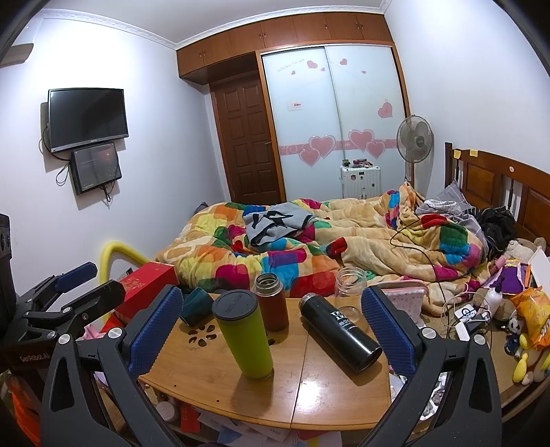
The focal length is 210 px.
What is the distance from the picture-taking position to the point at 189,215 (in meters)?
2.32

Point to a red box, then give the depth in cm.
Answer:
(148, 285), 66.2 cm

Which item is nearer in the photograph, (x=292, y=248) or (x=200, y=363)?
(x=200, y=363)

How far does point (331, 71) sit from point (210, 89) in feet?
6.05

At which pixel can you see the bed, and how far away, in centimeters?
(344, 248), 77.6 centimeters

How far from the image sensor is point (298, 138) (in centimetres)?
217.2

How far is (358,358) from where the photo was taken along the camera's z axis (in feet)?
0.92

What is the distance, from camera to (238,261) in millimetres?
801

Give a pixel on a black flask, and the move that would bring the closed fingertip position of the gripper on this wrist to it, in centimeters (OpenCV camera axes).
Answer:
[340,332], offset (12.6, 15.1, 20.5)

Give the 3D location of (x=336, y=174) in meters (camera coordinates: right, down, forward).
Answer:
(0.740, -0.588, 2.223)

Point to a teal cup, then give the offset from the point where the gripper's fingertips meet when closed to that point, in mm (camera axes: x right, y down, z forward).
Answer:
(196, 306), offset (-178, 153, 339)

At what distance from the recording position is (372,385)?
0.854ft

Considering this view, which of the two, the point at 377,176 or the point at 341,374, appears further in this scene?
the point at 377,176

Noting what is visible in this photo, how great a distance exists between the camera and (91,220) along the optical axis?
107.5cm

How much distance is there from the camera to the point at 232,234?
47.38 inches

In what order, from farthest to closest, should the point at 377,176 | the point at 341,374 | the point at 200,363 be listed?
the point at 377,176, the point at 200,363, the point at 341,374

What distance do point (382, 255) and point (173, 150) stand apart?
2198 millimetres

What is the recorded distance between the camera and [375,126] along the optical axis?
1.89 meters

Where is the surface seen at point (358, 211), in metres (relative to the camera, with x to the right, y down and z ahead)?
(0.501, -0.092, 1.125)

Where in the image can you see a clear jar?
[349,289]

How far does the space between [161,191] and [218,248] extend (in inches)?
53.72

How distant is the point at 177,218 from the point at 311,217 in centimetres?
158.4

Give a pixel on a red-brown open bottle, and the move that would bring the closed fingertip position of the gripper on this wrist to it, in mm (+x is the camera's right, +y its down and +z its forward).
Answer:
(272,301), offset (3, 107, 271)
